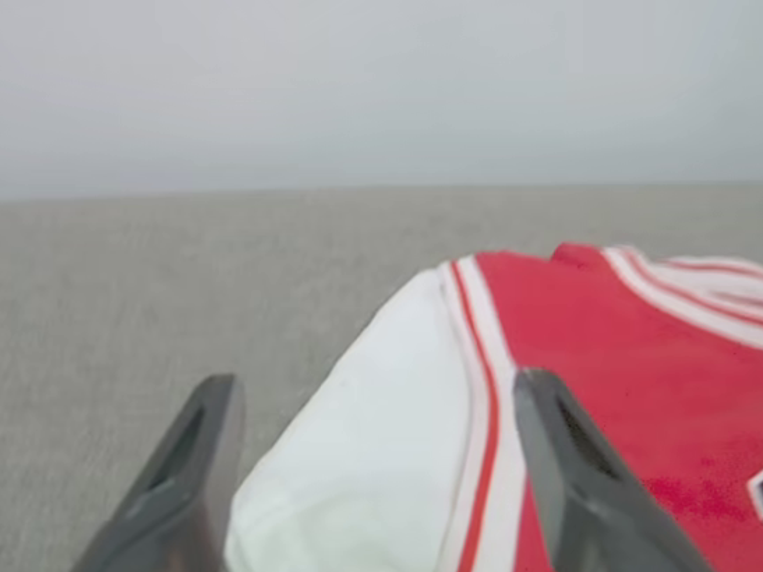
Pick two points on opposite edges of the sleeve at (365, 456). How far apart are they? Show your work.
True size ≈ 5.9 cm
Opposite edges: (275, 443), (460, 470)
Apparent size = √((460 − 275)² + (470 − 443)²) = 187 px
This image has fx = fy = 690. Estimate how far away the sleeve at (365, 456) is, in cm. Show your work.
Depth = focal length × true size ÷ apparent size = 690 × 5.9 ÷ 187 = 21.8 cm
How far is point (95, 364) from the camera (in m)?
0.27
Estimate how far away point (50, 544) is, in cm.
21.2
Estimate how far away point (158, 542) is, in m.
0.08
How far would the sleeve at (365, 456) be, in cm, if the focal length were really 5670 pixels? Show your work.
Depth = focal length × true size ÷ apparent size = 5670 × 5.9 ÷ 187 = 178.9 cm
